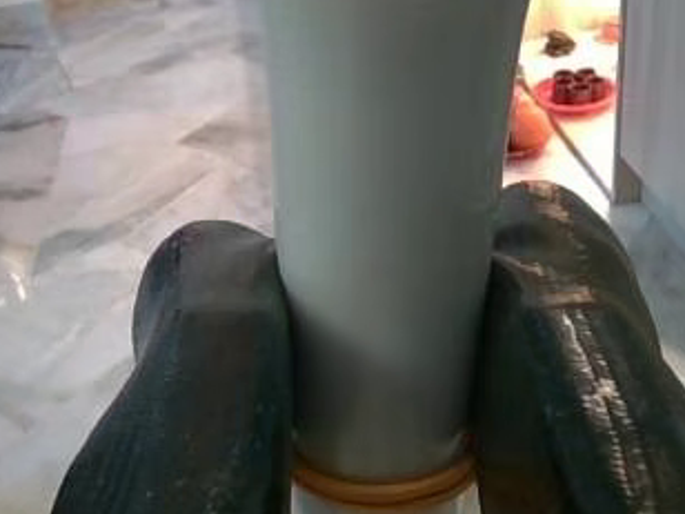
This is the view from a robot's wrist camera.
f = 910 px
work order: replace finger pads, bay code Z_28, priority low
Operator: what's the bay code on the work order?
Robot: Z_28
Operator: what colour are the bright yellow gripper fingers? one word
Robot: black
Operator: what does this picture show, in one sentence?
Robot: a close-up of a gripper's two dark fingers around a pale cylindrical object, with a marbled floor behind.
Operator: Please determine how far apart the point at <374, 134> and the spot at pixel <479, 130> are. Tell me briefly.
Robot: Straight line: 0.009 m.
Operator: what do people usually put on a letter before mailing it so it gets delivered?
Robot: a postage stamp and address
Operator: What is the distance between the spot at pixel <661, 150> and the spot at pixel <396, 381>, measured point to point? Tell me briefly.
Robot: About 1.246 m.
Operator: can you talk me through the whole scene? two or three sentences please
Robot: two dark, worn gripper fingers are on either side of a smooth grey-white cylinder with an orange-brown ring near its bottom. behind it is a shiny marble-look floor in pale greys. at the upper right there's a brightly lit area with a red plate holding some small dark round things.
